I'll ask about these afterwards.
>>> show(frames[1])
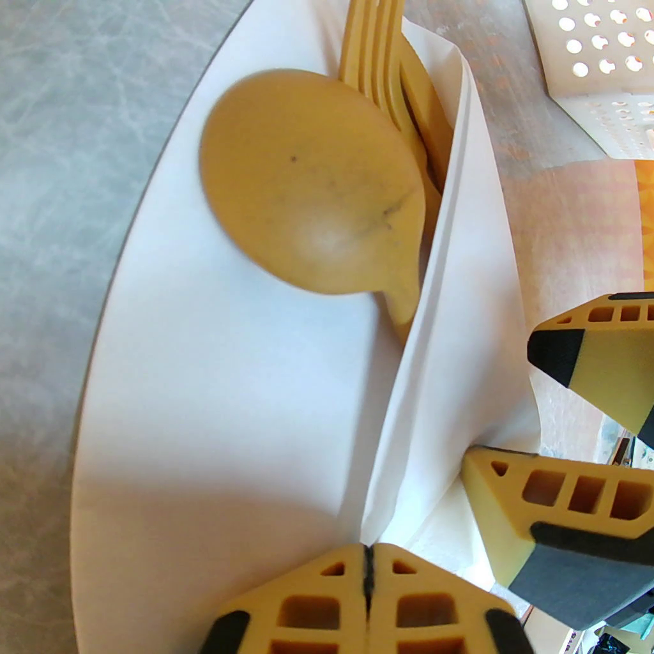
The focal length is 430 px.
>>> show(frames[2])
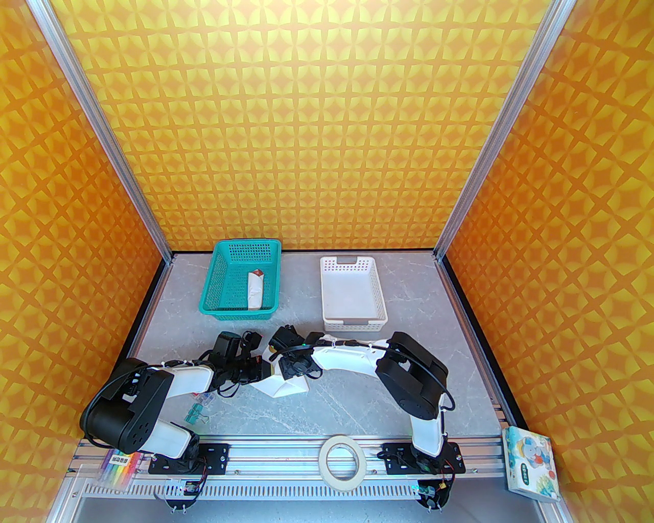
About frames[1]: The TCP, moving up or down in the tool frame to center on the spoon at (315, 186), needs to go 0.075 m up.
